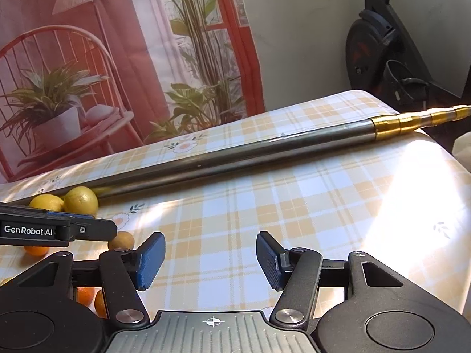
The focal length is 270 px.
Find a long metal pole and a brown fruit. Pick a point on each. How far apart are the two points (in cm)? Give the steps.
Long metal pole: at (316, 141), depth: about 29.9 cm
Brown fruit: at (124, 239), depth: about 25.6 cm
Gap in the image plane: about 23.3 cm
Depth gap = 29.9 - 25.6 = 4.3 cm
Distance = sqrt(gap in the image plane^2 + depth gap^2) = sqrt(23.3^2 + 4.3^2) = 23.7 cm
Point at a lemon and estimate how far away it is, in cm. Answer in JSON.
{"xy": [80, 200], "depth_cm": 30.7}
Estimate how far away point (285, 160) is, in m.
0.312
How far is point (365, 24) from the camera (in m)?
0.836
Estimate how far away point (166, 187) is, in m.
0.341
